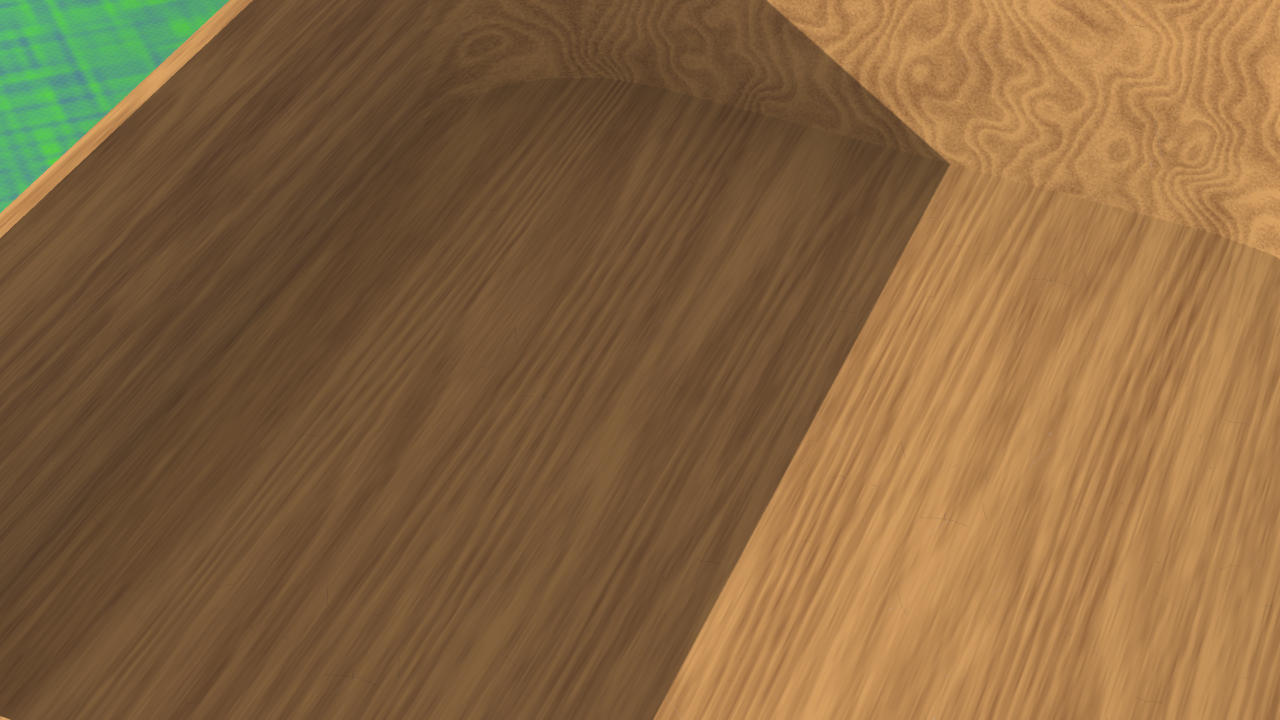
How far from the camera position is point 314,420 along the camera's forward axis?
38.1cm

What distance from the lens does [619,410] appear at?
1.272 feet

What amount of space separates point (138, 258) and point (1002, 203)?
16.6 cm

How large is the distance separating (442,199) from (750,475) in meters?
0.089

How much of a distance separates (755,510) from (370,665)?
67mm

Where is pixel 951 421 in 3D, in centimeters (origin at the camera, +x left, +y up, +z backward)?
(-5.1, -1.0, -39.0)

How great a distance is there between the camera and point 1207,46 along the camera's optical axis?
0.415m

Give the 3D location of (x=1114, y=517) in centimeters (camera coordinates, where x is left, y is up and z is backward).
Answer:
(-7.5, -2.5, -37.5)

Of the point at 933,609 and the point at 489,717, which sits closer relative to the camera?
the point at 489,717

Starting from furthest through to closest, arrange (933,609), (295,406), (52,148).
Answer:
(52,148) → (295,406) → (933,609)

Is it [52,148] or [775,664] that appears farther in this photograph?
[52,148]

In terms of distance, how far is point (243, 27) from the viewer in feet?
1.201

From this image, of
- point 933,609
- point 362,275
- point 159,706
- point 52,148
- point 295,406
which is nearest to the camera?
point 159,706

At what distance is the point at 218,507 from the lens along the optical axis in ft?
1.196

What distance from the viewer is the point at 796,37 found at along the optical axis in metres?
0.445

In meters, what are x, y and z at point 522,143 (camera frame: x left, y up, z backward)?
(0.022, 0.040, -0.446)

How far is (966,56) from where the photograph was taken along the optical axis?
0.434m

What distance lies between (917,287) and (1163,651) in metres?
0.091

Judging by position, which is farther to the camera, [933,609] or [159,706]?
[933,609]

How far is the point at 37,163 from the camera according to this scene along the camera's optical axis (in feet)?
1.434

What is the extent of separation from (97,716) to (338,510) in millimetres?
53

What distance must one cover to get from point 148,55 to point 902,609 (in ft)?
0.658

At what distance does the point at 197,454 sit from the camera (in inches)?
14.71
